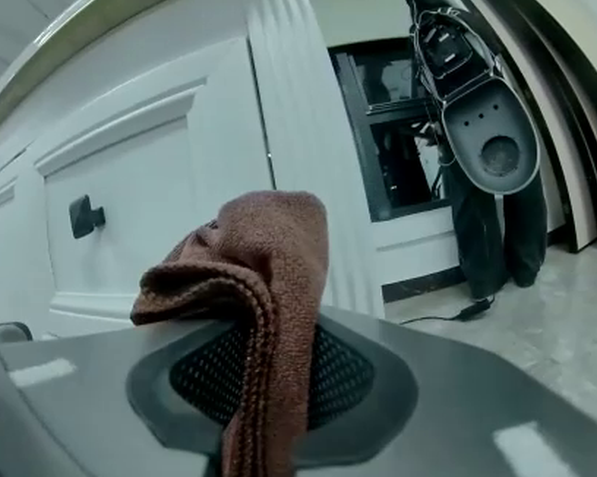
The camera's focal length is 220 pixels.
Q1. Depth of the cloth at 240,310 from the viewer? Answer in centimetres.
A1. Roughly 8.5 cm from the viewpoint.

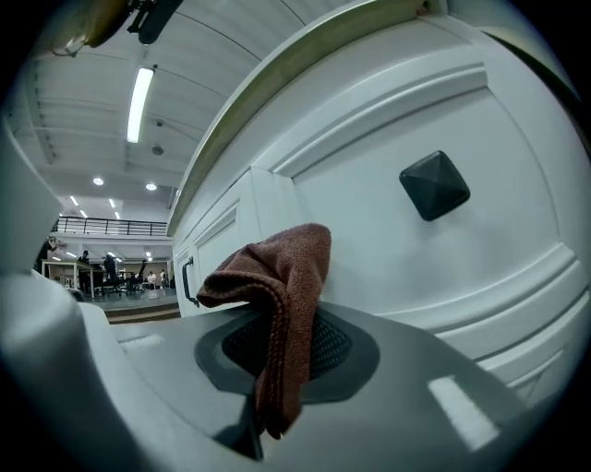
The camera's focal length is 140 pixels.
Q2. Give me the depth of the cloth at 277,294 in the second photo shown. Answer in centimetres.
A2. Looks like 7.6 cm.

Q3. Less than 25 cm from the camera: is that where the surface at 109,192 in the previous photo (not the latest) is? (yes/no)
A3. yes

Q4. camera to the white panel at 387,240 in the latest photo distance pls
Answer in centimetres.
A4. Close to 8.1 cm.

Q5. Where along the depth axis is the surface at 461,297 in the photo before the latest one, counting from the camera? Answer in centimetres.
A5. Approximately 88.7 cm.

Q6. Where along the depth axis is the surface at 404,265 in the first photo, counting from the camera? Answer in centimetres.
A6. 105.4 cm.

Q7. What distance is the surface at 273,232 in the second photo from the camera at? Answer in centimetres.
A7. Its depth is about 13.3 cm.

